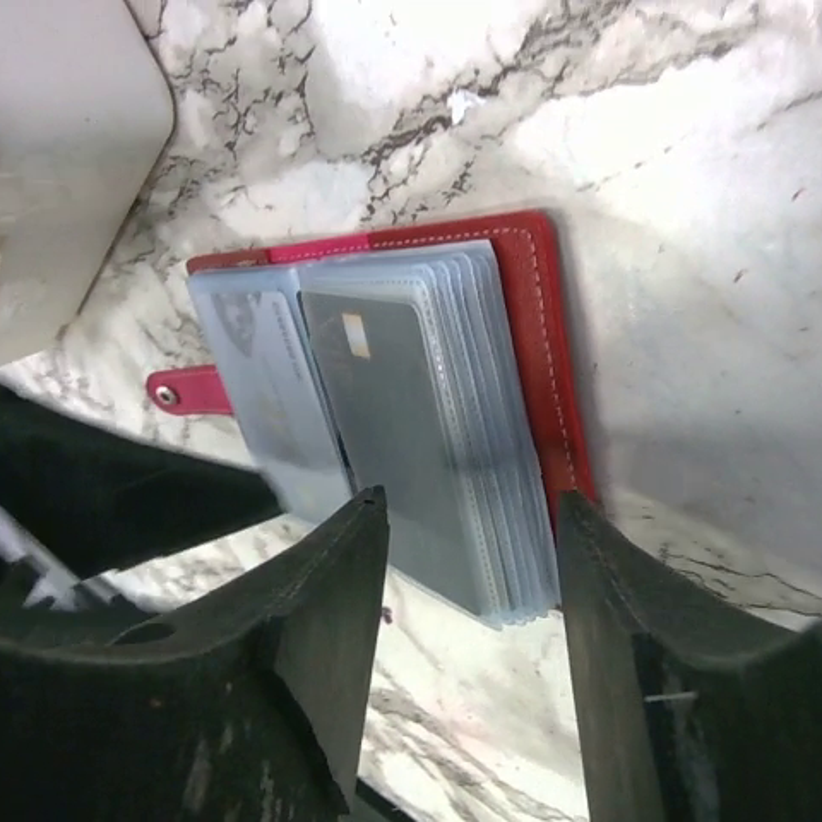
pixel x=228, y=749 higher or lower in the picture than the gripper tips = Lower.
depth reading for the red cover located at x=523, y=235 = 5.4 inches.
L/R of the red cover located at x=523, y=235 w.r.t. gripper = Right.
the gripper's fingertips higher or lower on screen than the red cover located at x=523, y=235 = Lower.
